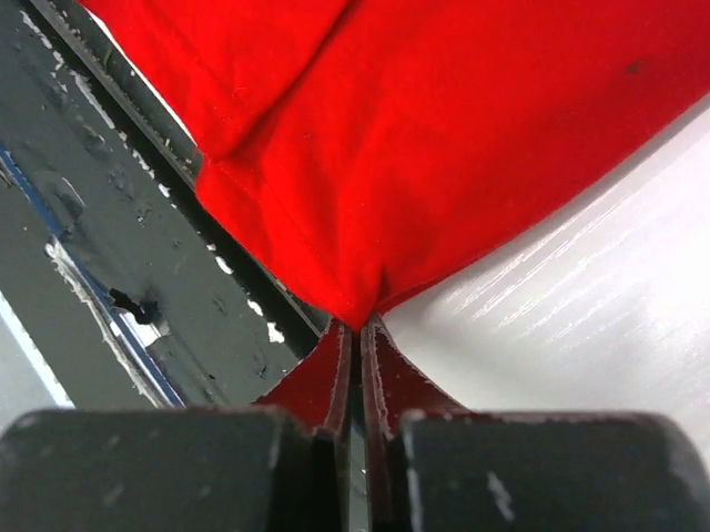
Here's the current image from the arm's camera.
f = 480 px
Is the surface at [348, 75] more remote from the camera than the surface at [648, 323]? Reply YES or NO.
YES.
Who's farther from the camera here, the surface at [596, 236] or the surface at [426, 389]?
The surface at [596, 236].
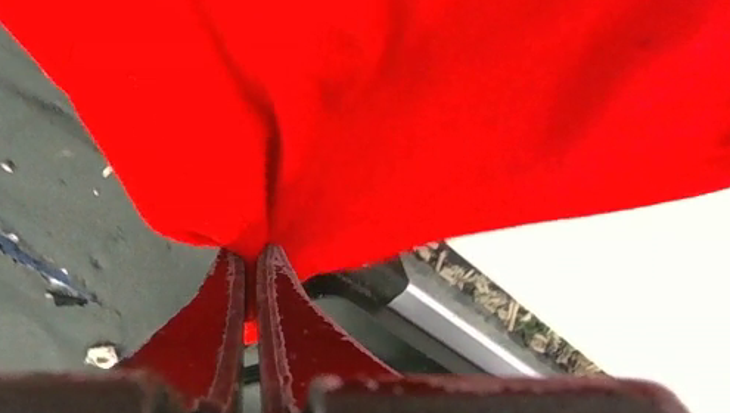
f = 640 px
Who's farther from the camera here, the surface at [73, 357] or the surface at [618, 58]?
The surface at [73, 357].
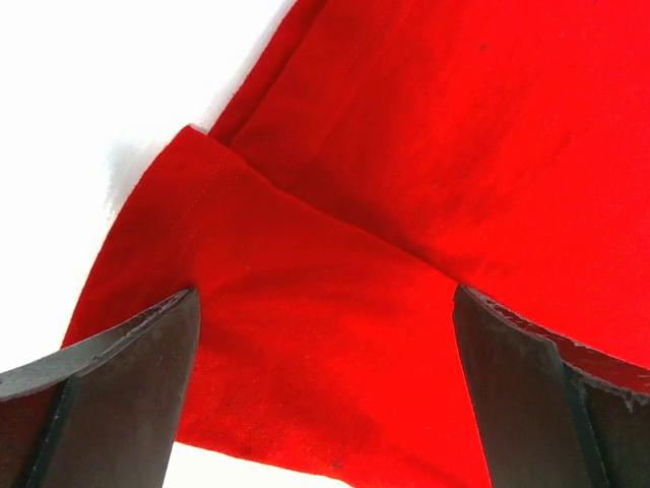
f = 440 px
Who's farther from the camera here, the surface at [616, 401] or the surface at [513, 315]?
The surface at [513, 315].
